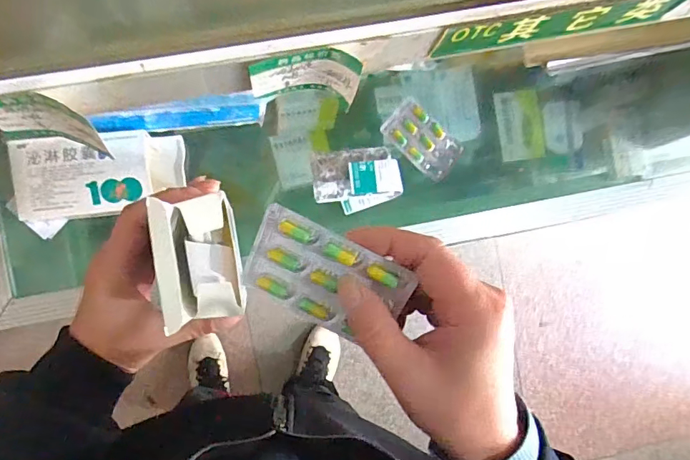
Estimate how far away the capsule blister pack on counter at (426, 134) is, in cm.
54.6
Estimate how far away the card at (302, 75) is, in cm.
24.7
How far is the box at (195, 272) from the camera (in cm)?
28.6
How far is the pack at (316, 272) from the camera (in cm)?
26.7
